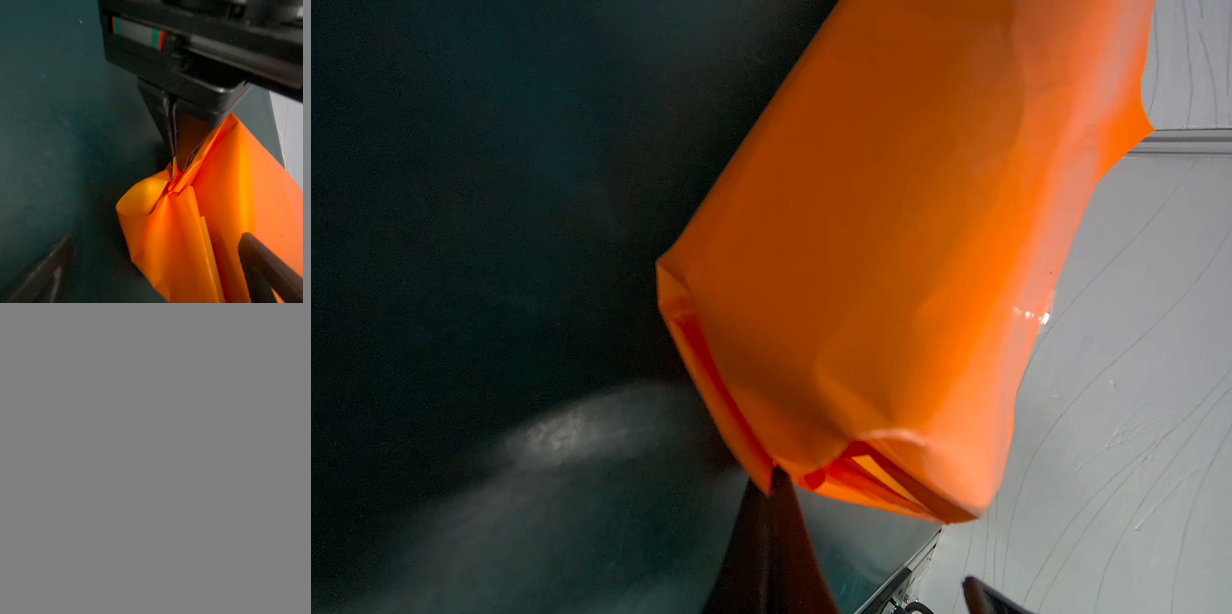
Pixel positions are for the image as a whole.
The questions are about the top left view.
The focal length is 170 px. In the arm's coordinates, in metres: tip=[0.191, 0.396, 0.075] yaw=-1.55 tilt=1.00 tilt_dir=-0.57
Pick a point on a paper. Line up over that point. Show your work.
Paper: pixel (234, 209)
Spot straight below the gripper: (102, 233)
Offset right in the picture ≈ 0.049 m
Offset up in the picture ≈ 0.018 m
Picture right, in the arm's axes = (cos(yaw), sin(yaw)) = (cos(-1.55), sin(-1.55)) = (0.021, -1.000)
Picture up, in the arm's axes = (-sin(yaw), cos(yaw)) = (1.000, 0.021)
Move = offset right · picture right + offset up · picture up = 0.049 · (0.021, -1.000) + 0.018 · (1.000, 0.021) = (0.019, -0.049) m
Goal = tip + move = (0.191, 0.396) + (0.019, -0.049) = (0.210, 0.347) m
Length of the move = √(0.019² + (-0.049)²) = 0.053 m
Lined up before moving (within 0.02 m)? 0.053 ≥ 0.02, so no
